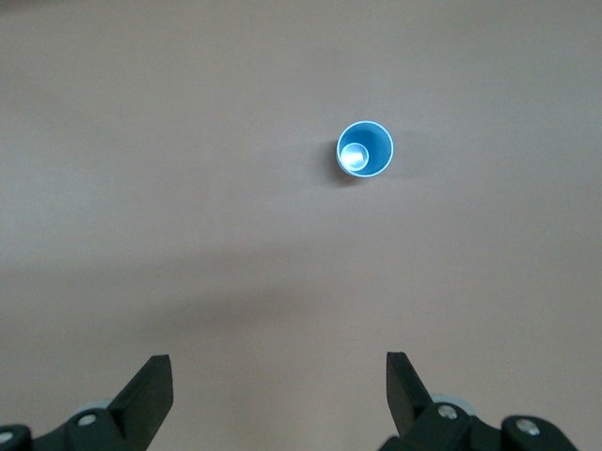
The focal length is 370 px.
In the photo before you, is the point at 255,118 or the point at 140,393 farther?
the point at 255,118

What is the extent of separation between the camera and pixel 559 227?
2.030ft

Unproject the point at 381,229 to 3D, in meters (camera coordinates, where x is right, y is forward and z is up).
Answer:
(0.133, 0.623, -0.005)

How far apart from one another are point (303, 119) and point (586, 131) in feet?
1.56

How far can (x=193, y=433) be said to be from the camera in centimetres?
66.1

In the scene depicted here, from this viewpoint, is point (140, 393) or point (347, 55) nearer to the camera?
point (140, 393)

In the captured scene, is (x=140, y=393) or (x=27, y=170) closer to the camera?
(x=140, y=393)

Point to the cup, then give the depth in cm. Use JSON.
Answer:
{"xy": [365, 149], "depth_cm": 58.8}

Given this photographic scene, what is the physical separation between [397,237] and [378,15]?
0.37 m

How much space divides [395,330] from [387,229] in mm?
179

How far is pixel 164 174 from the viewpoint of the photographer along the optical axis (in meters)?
0.62

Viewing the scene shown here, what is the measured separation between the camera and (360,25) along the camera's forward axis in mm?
593

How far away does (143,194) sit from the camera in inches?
24.49

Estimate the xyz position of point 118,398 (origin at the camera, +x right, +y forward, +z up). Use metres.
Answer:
(-0.059, 0.116, -0.055)

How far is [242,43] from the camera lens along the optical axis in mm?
598

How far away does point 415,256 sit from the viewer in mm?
626

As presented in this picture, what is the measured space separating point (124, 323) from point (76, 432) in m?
0.61

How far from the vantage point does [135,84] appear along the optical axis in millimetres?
605
